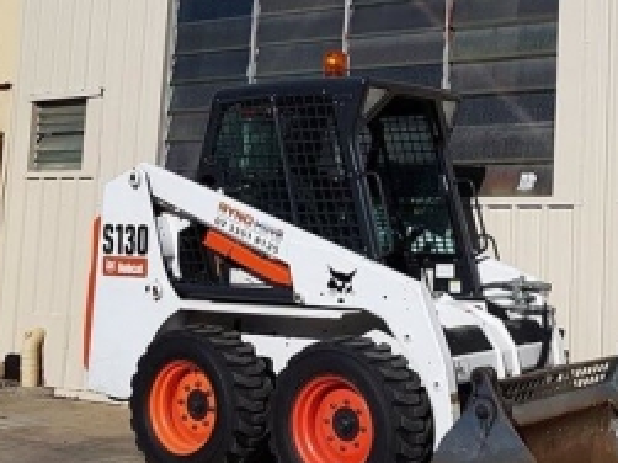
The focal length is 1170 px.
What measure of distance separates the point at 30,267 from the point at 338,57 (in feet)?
19.0

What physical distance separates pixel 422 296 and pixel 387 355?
0.37 meters

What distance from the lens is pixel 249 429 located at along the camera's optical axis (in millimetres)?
7050

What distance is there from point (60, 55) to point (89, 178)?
1.40 m

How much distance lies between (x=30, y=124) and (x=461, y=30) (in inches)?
202

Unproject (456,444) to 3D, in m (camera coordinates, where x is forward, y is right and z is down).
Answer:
(5.88, 0.74, 1.06)

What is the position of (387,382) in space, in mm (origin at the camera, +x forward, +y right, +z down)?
(6210, 418, 795)

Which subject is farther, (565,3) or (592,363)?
(565,3)

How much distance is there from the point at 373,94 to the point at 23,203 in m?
6.19

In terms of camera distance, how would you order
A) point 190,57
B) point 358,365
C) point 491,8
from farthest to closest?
1. point 190,57
2. point 491,8
3. point 358,365

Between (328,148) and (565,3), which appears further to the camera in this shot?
(565,3)

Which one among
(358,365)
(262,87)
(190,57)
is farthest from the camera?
(190,57)

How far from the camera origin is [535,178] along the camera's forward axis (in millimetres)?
8718

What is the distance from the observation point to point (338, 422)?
656 centimetres

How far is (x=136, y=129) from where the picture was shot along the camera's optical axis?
11.3m

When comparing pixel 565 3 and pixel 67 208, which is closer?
pixel 565 3

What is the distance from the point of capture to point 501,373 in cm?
682

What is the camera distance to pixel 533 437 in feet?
20.1

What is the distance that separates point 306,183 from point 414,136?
1.02 meters

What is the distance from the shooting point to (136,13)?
1146 centimetres

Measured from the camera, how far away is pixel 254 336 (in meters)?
7.50

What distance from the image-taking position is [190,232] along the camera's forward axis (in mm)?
7903

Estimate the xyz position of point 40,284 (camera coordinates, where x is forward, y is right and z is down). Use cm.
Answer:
(1206, -267, 52)
